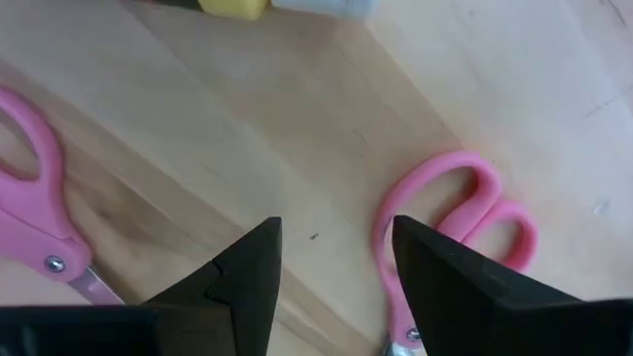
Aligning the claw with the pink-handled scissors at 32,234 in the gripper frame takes 10.5 cm left and 0.3 cm down.
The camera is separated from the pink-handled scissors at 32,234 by 11.4 cm.
